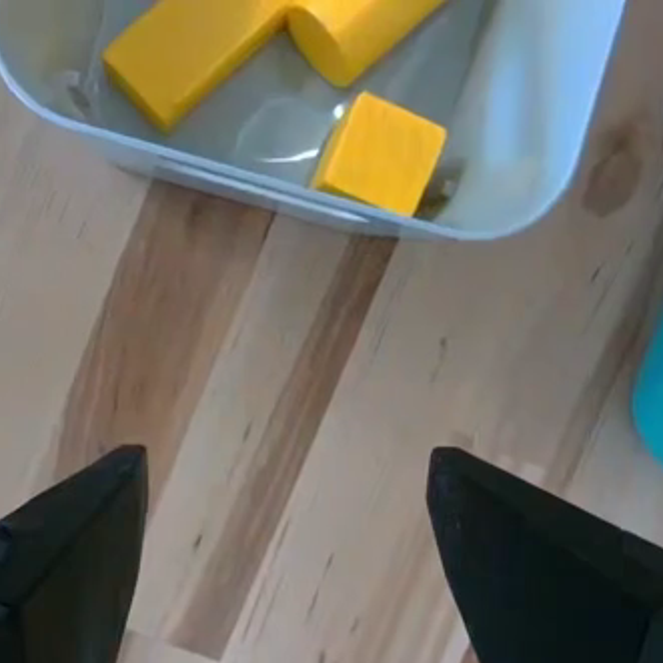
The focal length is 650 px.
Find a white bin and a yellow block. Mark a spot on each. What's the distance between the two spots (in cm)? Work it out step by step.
White bin: pixel (497, 69), depth ≈ 20.5 cm
Yellow block: pixel (381, 157), depth ≈ 19.3 cm
Offset in the image plane ≈ 5.1 cm
Depth offset = 20.5 − 19.3 = 1.2 cm
Distance = √(offset in the image plane² + depth offset²) = √(5.1² + 1.2²) = 5.2 cm
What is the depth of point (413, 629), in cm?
24.8
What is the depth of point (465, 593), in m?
0.09
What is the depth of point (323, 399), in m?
0.23
